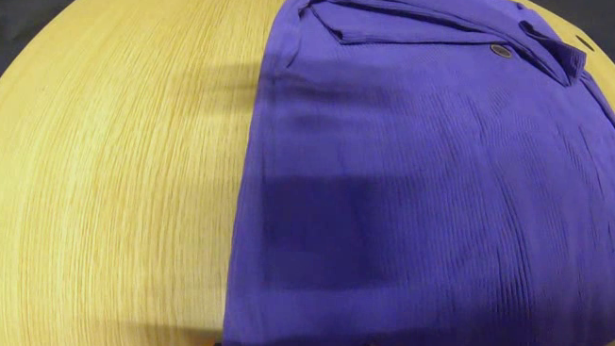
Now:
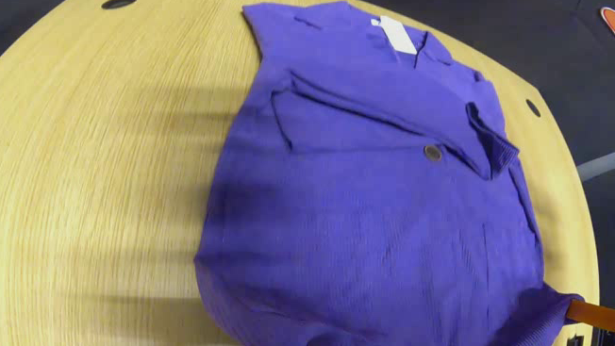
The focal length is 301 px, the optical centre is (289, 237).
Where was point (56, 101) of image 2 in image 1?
[85, 49]
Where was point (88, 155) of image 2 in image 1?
[116, 76]
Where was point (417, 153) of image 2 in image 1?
[484, 49]
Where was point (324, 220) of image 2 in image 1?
[397, 98]
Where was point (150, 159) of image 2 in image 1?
[182, 65]
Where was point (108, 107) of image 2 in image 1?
[137, 39]
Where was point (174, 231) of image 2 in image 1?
[209, 122]
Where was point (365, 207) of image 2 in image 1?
[444, 90]
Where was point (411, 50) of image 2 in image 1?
out of view
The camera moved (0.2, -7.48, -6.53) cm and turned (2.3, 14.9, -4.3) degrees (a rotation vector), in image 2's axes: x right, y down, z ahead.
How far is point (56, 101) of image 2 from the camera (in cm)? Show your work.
Same point in image 1: (85, 49)
Lens distortion: too large to triangulate
Estimated depth ≈ 22.2 cm
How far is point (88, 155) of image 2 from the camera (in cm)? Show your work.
Same point in image 1: (116, 76)
Lens distortion: too large to triangulate
Estimated depth ≈ 21.9 cm
